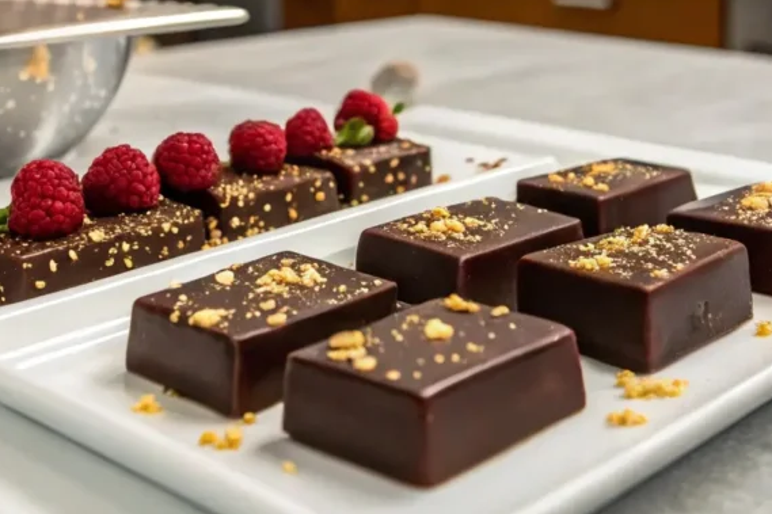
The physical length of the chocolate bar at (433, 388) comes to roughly 2.4in.
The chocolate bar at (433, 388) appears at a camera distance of 15.1in.
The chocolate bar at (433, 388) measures 1.4in across.
